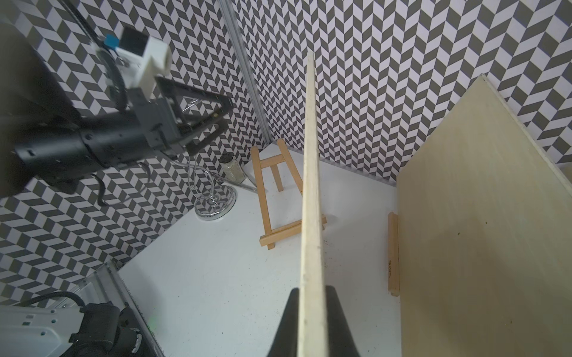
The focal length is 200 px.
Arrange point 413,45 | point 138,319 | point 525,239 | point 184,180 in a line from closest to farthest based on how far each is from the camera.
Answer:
point 525,239 → point 413,45 → point 138,319 → point 184,180

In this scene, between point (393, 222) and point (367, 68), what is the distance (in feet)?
1.239

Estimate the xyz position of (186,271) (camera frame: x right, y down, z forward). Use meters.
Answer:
(-0.305, 0.234, 0.568)

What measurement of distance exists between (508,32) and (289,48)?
484 millimetres

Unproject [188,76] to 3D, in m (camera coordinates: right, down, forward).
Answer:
(-0.355, -0.339, 0.679)

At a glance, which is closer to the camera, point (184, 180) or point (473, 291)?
point (473, 291)

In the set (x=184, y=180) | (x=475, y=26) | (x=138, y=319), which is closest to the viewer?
(x=475, y=26)

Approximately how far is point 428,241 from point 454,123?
225 mm

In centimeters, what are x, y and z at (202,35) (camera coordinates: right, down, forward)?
(-30.4, -46.2, 67.0)

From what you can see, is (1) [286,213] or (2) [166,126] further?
(1) [286,213]

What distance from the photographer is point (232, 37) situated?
0.715 meters

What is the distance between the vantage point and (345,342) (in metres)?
0.061

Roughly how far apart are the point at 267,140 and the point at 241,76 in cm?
27.9

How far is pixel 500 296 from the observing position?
0.705 feet

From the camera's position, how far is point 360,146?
2.177 feet

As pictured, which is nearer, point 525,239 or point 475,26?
point 525,239

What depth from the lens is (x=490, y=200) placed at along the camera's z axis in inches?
10.29

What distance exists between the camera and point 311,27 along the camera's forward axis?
20.85 inches

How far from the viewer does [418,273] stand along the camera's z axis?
1.244 feet

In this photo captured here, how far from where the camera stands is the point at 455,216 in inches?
12.60

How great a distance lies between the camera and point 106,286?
0.589 metres

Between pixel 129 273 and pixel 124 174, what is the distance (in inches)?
11.09

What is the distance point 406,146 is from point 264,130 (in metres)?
0.606
